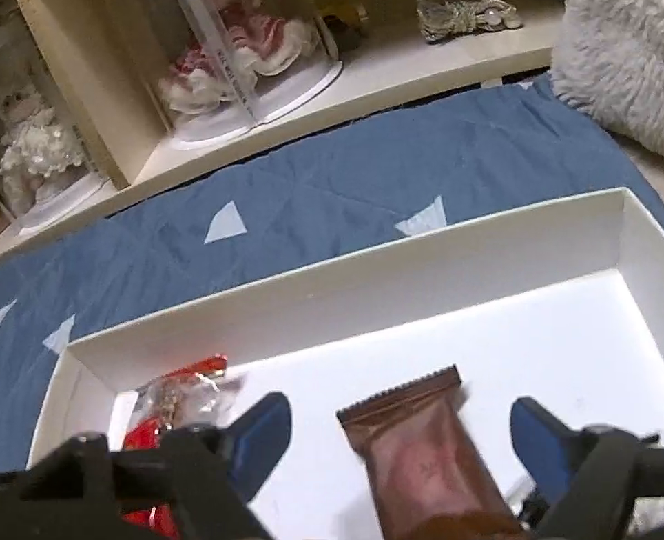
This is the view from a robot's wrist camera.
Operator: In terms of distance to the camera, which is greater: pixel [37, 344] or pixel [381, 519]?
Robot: pixel [37, 344]
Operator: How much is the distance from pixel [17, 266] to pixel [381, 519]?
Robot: approx. 458 mm
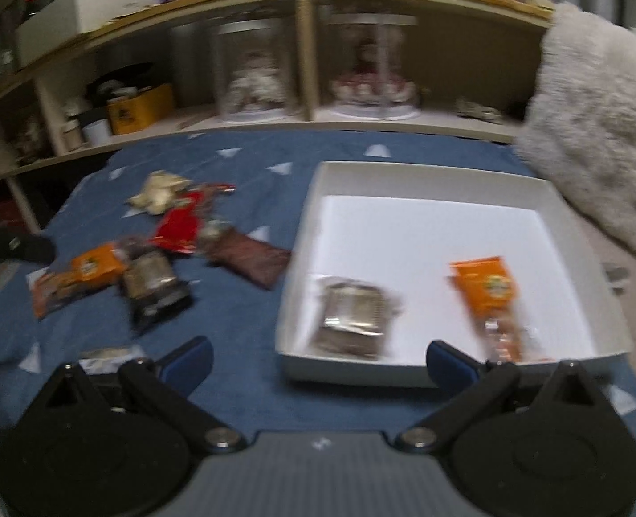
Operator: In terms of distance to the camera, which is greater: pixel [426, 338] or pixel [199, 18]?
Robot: pixel [199, 18]
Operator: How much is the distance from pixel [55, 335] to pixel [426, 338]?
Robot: approx. 388 mm
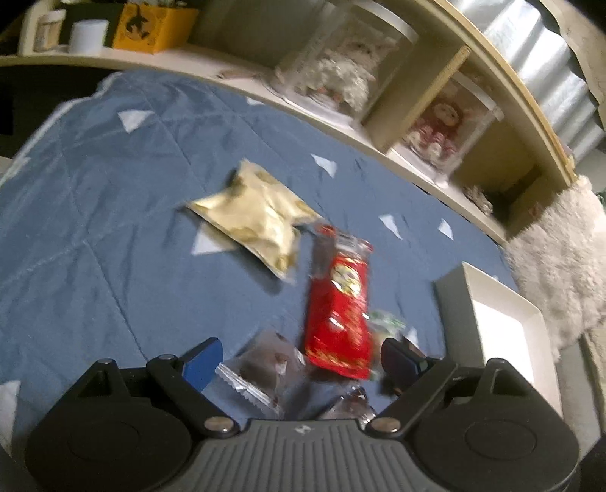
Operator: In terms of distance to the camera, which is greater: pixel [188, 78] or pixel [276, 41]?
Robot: pixel [276, 41]
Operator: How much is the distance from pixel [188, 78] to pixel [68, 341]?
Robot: approx. 356 mm
